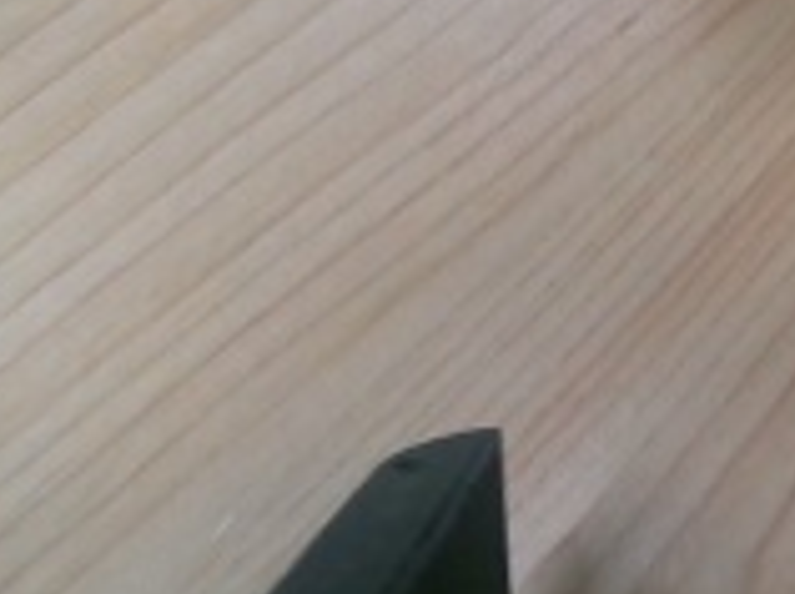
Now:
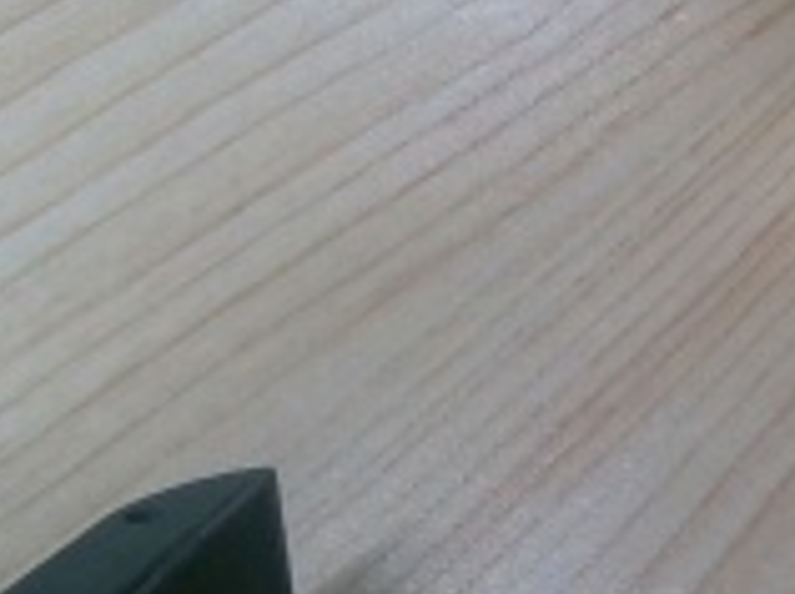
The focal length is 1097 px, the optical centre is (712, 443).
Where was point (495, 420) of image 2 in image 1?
[482, 415]
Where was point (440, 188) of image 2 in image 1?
[425, 208]
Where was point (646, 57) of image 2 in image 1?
[604, 70]
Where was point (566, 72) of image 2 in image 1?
[532, 90]
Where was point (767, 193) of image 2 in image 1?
[717, 190]
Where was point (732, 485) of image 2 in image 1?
[690, 461]
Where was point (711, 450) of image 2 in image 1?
[672, 430]
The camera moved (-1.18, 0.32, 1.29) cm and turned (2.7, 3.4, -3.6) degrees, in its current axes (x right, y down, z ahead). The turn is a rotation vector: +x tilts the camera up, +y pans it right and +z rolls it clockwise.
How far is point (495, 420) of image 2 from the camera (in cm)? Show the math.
In image 1: (482, 415)
Lens distortion: small
Without the rotation = (482, 415) rotated by (-2.7, -3.4, 3.6) degrees = (414, 450)
Disparity in x = 414 - 495 = -81 px
Pixels from centre = 414 - 712 = -298 px
Depth = (focal length * move right - pixels from centre * move ahead) / disparity = (1097 * (-1.18) - (-298) * 1.29) / (-81) = (-1294.46 - (-384.42)) / (-81) = -910.04 / (-81) = 11.2 cm
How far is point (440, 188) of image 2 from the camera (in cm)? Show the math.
In image 1: (425, 208)
Lens distortion: small
Without the rotation = (425, 208) rotated by (-2.7, -3.4, 3.6) degrees = (371, 238)
Disparity in x = 371 - 440 = -69 px
Pixels from centre = 371 - 712 = -341 px
Depth = (focal length * move right - pixels from centre * move ahead) / disparity = (1097 * (-1.18) - (-341) * 1.29) / (-69) = (-1294.46 - (-439.89)) / (-69) = -854.57 / (-69) = 12.4 cm
